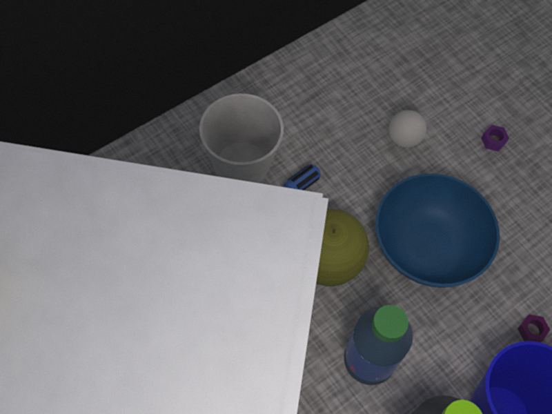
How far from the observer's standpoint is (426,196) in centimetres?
81.9

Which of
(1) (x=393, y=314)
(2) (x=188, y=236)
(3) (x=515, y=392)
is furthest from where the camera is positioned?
(3) (x=515, y=392)

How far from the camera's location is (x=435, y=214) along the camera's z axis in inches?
32.44

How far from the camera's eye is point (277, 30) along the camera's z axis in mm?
1323

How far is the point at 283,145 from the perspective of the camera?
86.4cm

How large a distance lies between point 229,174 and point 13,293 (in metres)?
0.34

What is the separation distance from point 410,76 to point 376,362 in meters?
0.40

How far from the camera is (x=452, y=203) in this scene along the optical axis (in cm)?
81.7

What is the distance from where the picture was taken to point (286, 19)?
131.3 cm

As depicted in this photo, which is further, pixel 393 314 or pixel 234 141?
pixel 234 141

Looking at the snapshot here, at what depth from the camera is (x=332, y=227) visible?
0.74 m

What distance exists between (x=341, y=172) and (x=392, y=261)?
0.465 ft

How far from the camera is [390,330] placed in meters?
0.64

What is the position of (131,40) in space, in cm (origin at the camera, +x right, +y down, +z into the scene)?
(-21.4, -24.7, 109.9)

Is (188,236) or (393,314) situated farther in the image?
(393,314)

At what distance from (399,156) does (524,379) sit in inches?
11.30

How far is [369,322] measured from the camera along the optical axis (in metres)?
0.66

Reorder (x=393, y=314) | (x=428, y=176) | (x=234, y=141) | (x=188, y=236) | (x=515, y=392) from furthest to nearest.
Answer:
(x=234, y=141), (x=428, y=176), (x=515, y=392), (x=393, y=314), (x=188, y=236)

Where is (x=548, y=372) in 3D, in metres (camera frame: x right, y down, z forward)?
(0.249, 0.152, 0.679)

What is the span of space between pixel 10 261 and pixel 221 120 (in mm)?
367

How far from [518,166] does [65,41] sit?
2.022 feet

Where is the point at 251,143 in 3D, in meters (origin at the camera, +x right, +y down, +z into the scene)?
(-0.028, -0.074, 0.858)

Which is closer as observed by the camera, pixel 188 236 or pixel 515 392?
pixel 188 236
